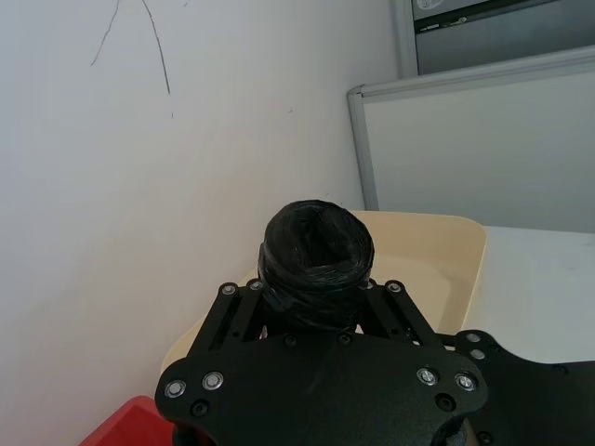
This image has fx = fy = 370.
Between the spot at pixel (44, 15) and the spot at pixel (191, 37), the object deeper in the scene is the spot at pixel (191, 37).
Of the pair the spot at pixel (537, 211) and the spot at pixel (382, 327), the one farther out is the spot at pixel (537, 211).
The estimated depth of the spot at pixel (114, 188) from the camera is 0.356 meters.
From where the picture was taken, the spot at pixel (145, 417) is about 0.328 meters away.
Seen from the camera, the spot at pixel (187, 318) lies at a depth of 0.456 meters.
